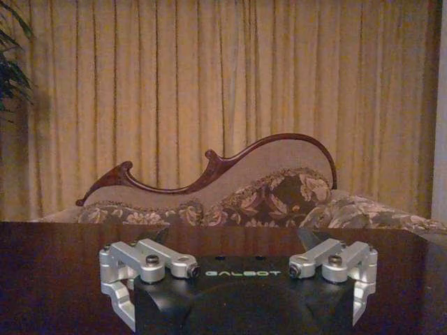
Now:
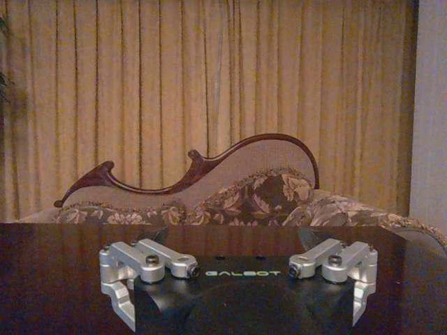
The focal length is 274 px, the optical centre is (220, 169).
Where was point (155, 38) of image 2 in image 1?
[172, 39]
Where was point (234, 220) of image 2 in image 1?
[251, 221]
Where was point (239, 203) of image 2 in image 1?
[256, 203]
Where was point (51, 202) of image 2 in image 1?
[72, 201]
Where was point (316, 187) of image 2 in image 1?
[334, 187]
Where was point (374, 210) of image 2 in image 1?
[396, 211]
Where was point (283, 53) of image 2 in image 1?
[299, 52]
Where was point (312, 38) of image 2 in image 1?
[329, 37]
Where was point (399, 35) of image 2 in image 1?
[421, 31]
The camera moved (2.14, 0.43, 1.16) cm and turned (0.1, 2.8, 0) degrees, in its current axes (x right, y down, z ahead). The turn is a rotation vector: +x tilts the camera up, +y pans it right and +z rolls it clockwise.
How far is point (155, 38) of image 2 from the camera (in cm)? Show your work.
Same point in image 1: (172, 39)
Lens distortion: small
With the camera's turn undone = (172, 39) rotated by (-0.1, -2.8, 0) degrees = (158, 38)
Parallax in x = 158 - 155 = 3 px, too small to triangulate
Estimated depth ≈ 221.1 cm
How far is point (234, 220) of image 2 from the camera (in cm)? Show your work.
Same point in image 1: (251, 221)
Lens distortion: small
With the camera's turn undone = (251, 221) rotated by (-0.1, -2.8, 0) degrees = (238, 221)
Parallax in x = 238 - 234 = 4 px, too small to triangulate
Estimated depth ≈ 145.3 cm
